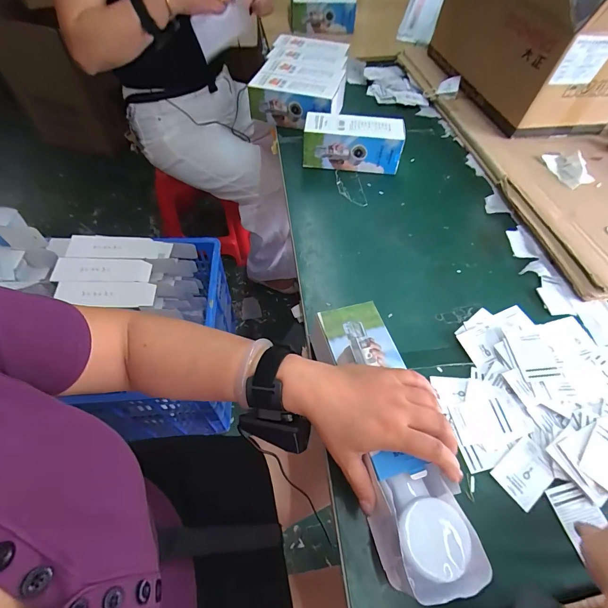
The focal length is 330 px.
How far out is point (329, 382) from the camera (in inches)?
11.87

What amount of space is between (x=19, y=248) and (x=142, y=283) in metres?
0.292

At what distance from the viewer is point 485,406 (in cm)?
39.0

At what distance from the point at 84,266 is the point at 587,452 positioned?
3.083 ft

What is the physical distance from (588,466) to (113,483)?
44.6 centimetres

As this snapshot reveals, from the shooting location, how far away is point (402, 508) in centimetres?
28.6

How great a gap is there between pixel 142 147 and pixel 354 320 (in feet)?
2.971

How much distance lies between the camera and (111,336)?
32.4 centimetres

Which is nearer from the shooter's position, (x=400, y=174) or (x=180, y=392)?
(x=180, y=392)

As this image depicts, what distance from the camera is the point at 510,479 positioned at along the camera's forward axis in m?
0.352

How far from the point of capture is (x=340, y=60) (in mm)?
759

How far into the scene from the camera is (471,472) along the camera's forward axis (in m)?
0.355

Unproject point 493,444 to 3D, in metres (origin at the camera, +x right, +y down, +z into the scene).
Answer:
(0.211, 0.157, 0.368)

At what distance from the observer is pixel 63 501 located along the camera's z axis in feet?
0.616

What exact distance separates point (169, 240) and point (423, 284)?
0.718 meters

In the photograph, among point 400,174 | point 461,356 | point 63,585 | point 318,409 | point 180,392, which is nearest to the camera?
point 63,585

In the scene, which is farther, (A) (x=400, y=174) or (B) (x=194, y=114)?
(B) (x=194, y=114)

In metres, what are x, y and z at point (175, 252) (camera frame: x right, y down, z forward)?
(-0.367, -0.147, 0.947)

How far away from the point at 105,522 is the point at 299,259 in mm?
395

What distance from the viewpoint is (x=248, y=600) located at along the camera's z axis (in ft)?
2.160

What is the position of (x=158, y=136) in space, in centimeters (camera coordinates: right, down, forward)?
(-40.7, -46.9, 92.8)

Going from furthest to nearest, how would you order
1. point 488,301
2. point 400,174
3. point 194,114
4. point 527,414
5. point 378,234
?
point 194,114, point 400,174, point 378,234, point 488,301, point 527,414

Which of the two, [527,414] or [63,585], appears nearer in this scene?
[63,585]
